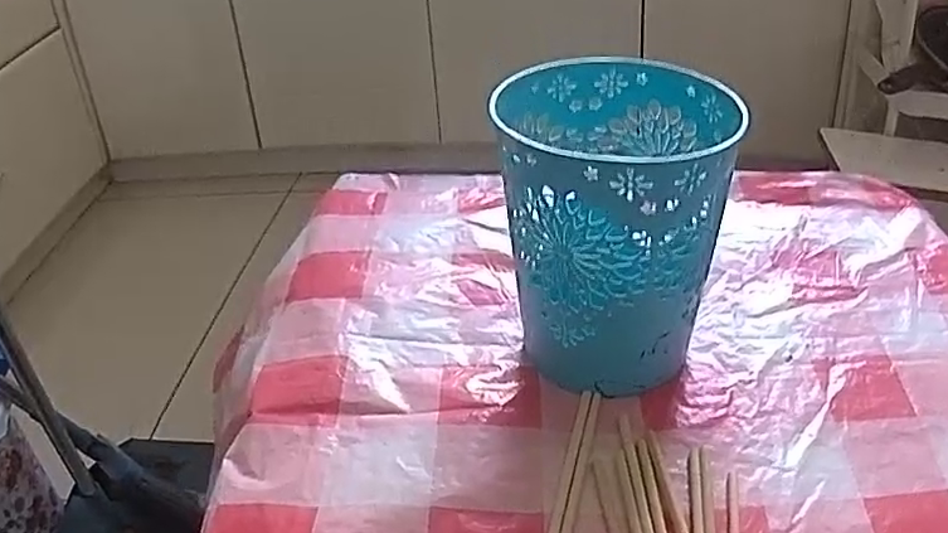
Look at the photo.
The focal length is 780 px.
Taking x to grow rightward, would the offset dx = x_centre - x_object for the red-and-white checked cloth @ [939, 499] be negative or positive? negative
To set a sponge in the opposite half of the image from the part of the red-and-white checked cloth @ [939, 499], should the robot put it in the right or left half? left
